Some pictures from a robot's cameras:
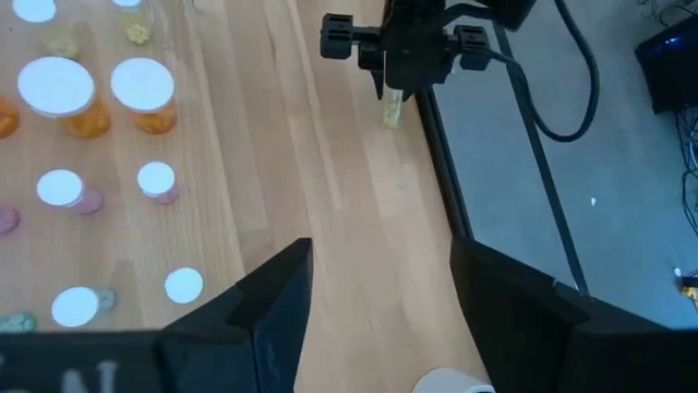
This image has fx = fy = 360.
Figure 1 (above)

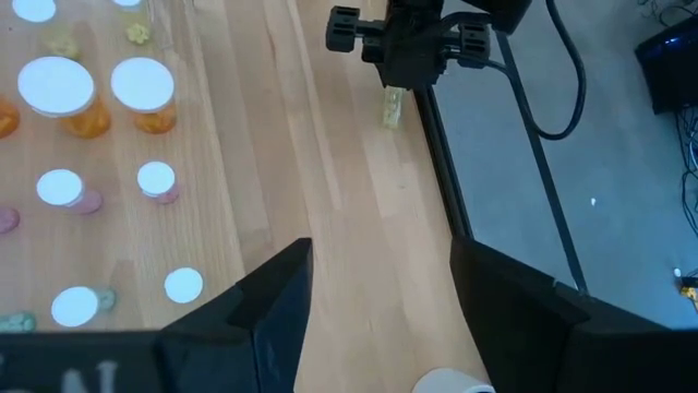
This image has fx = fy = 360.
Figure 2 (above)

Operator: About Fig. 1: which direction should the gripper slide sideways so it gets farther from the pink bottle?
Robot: Right
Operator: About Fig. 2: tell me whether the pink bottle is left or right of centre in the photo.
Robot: Left
